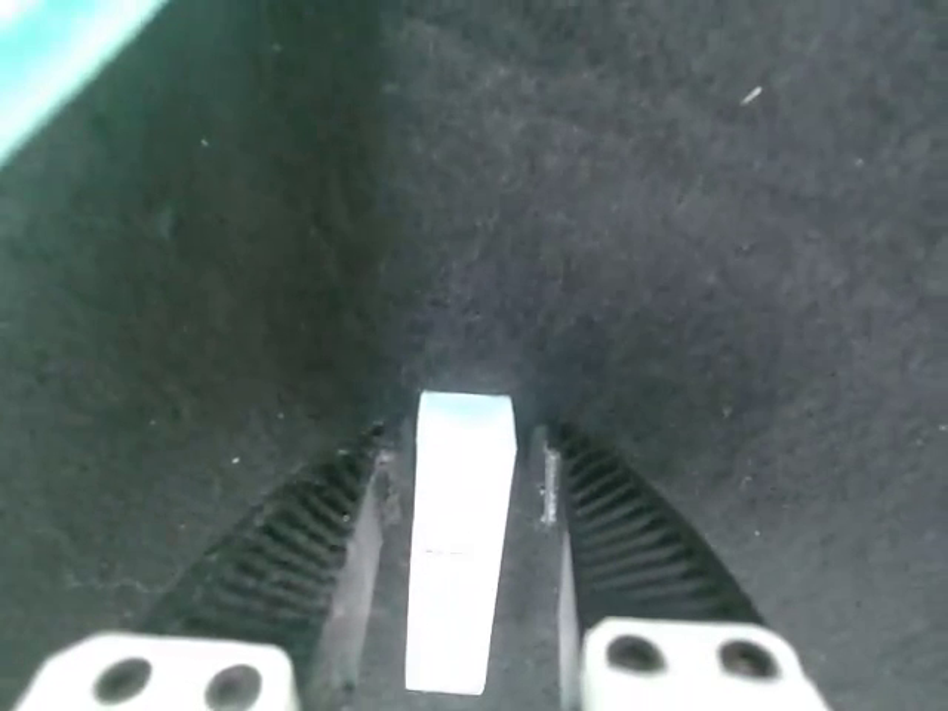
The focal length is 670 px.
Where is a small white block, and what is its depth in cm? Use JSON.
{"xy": [456, 563], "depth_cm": 12.9}
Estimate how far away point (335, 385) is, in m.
0.123
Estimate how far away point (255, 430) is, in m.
0.129
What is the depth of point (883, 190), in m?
0.103
